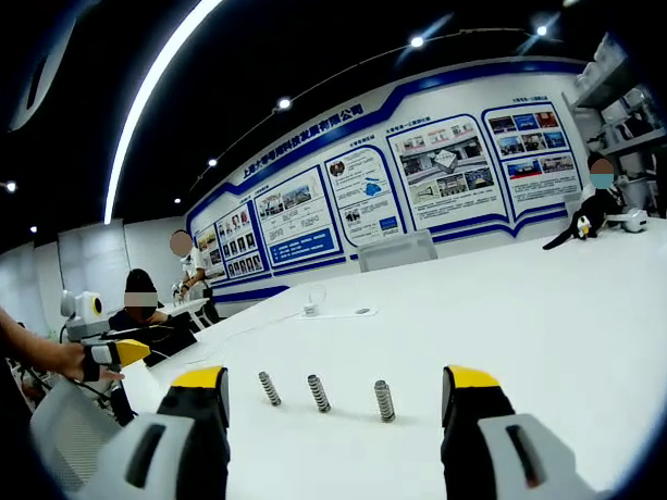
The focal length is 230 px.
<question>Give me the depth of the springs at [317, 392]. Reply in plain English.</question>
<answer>The estimated depth of the springs at [317, 392] from the camera is 0.248m.</answer>
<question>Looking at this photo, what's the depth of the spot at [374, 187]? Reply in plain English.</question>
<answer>Looking through the camera, the spot at [374, 187] is about 2.281m away.</answer>
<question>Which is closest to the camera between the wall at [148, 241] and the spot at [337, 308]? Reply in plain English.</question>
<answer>Comparing the wall at [148, 241] and the spot at [337, 308], the smaller distance from the camera belongs to the spot at [337, 308].</answer>
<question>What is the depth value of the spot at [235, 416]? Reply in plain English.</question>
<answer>The scene depth at the spot at [235, 416] is 0.255m.</answer>
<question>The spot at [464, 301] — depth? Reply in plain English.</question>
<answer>Relative to the camera, the spot at [464, 301] sits at a depth of 0.464m.</answer>
